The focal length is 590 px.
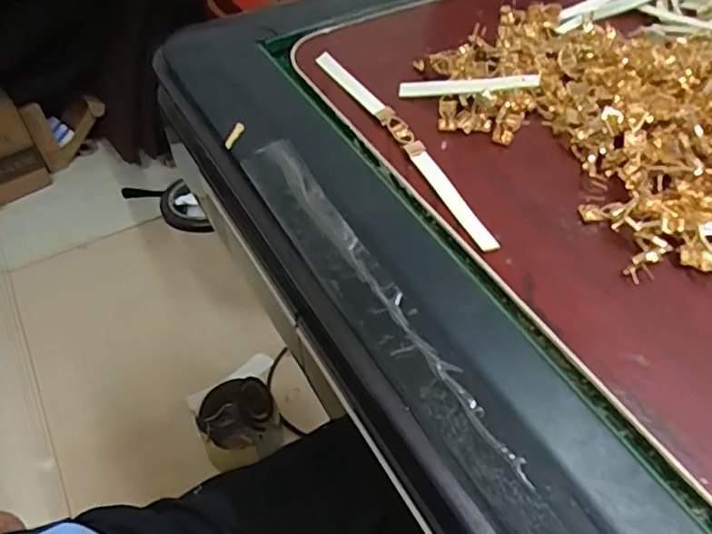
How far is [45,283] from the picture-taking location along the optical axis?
4.309 ft

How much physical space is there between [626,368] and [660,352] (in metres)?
0.022

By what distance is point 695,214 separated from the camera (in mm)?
316

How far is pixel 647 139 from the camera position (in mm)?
354

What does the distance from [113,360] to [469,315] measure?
3.860 feet

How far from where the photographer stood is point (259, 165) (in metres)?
0.378

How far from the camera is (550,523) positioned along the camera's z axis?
234 mm

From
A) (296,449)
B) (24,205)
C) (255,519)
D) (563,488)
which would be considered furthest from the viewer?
(24,205)

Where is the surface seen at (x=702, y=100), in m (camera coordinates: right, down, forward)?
(0.206, -0.099, 0.350)

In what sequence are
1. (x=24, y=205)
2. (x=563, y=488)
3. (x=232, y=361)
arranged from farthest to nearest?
1. (x=24, y=205)
2. (x=232, y=361)
3. (x=563, y=488)

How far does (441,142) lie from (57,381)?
46.63 inches

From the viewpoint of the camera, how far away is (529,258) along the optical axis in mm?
316

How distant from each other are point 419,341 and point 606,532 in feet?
0.365

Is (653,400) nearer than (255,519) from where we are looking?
Yes

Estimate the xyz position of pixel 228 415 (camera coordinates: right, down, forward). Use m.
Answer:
(-0.216, 0.252, 0.999)

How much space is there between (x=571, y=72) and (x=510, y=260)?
179 mm

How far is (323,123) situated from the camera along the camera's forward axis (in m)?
0.404

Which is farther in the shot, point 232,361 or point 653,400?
point 232,361

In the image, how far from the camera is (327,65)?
44.1cm

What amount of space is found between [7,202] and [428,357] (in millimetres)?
1441

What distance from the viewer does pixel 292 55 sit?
0.458 metres

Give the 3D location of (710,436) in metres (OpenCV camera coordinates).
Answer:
(0.152, 0.073, 0.253)
